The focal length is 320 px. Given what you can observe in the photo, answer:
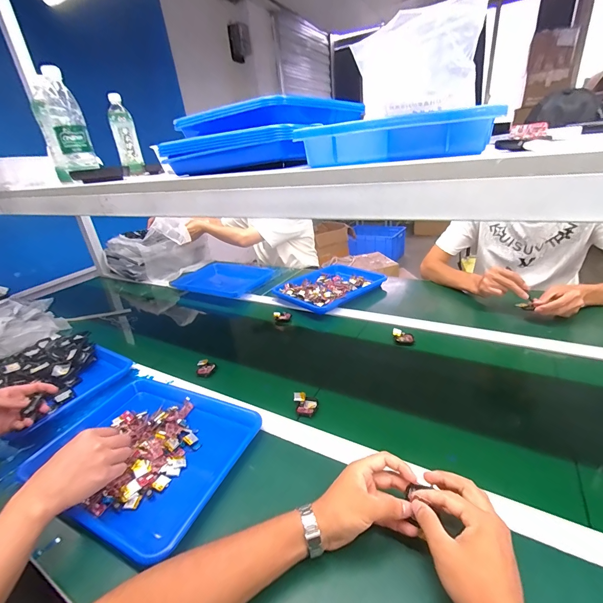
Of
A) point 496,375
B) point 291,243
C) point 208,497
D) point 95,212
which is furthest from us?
point 291,243

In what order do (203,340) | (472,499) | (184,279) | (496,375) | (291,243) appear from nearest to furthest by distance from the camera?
(472,499), (496,375), (184,279), (291,243), (203,340)

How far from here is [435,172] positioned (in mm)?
305

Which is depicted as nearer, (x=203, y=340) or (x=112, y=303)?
(x=112, y=303)

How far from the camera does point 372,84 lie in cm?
32.6

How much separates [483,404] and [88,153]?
1287 mm

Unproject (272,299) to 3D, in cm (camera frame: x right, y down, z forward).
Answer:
(-9.5, -0.6, 103.7)

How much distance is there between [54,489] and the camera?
394 millimetres

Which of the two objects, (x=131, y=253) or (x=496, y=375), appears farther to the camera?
(x=131, y=253)

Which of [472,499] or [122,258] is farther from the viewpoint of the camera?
[122,258]

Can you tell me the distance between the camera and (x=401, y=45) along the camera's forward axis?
11.66 inches

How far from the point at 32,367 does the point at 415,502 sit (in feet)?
2.671

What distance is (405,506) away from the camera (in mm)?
370

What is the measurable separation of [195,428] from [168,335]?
920 mm

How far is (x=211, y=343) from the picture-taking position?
1.646 meters

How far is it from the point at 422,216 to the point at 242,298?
2.560 ft

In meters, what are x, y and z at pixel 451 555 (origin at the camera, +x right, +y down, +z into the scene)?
(0.144, 0.244, 0.307)

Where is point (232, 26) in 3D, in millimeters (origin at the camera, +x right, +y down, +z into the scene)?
(-468, -1872, 2176)

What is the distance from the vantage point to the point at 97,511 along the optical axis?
1.469 feet

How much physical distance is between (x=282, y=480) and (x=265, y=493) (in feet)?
0.098

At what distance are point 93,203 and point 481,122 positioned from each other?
2.017ft

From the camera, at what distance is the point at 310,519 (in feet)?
1.188

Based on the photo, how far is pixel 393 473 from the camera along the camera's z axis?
1.312 ft
